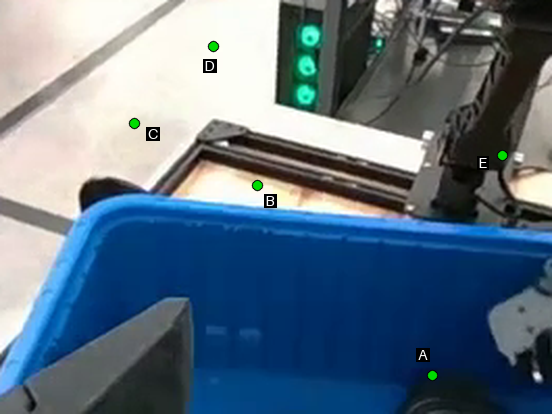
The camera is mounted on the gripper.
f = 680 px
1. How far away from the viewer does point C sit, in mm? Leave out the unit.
2610
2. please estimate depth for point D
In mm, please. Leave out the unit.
3111
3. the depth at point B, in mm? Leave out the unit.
919
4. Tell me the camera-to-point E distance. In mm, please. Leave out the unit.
765
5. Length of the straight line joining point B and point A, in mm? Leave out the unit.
414
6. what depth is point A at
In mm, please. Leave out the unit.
580
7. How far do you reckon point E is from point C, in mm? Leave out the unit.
2025
